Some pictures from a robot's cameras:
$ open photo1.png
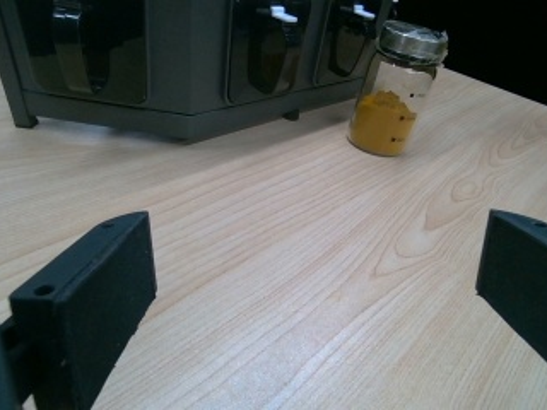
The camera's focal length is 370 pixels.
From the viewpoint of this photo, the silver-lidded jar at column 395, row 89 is 10.8 in away.
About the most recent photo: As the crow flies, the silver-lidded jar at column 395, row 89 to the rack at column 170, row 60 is 6.3 in.
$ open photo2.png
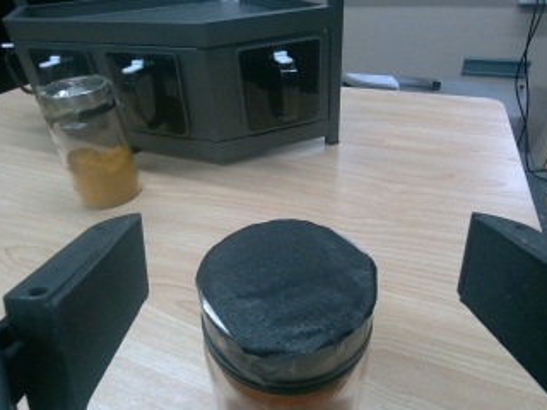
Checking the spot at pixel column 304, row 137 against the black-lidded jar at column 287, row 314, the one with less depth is the black-lidded jar at column 287, row 314.
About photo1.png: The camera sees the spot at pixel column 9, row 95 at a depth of 9.4 in.
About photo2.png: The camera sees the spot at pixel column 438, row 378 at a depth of 8.8 in.
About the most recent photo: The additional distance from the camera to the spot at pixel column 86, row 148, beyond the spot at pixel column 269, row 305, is 9.5 in.
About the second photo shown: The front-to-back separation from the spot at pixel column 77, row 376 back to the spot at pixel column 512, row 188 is 12.7 in.
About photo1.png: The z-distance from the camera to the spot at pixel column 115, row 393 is 5.1 in.
